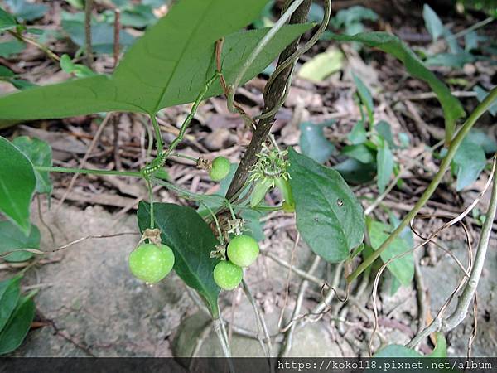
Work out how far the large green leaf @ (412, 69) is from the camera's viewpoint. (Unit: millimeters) 186 mm
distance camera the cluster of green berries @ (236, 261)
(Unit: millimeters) 174 mm
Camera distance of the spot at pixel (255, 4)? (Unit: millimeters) 143 mm
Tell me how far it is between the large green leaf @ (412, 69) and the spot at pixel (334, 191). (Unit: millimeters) 42 mm
